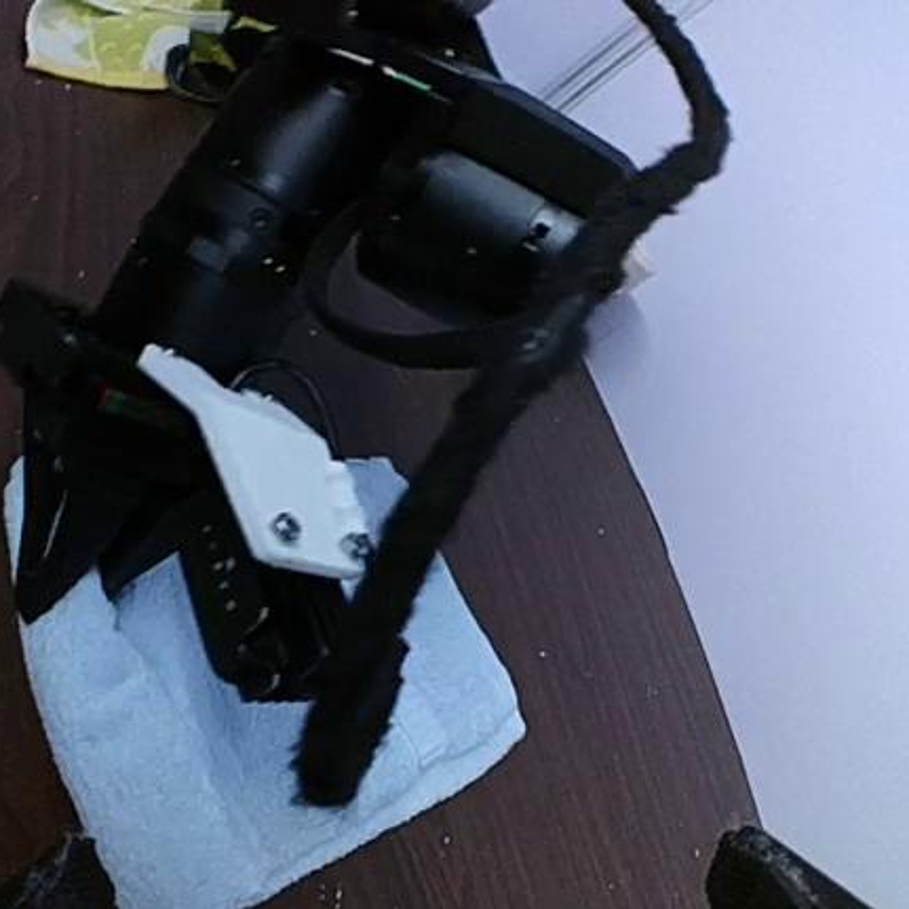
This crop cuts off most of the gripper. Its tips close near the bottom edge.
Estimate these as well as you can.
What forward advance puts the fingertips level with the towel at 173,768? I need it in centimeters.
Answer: 9.1 centimeters.
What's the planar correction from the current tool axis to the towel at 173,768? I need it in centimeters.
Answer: Left: 7.3 centimeters, then down: 7.1 centimeters.
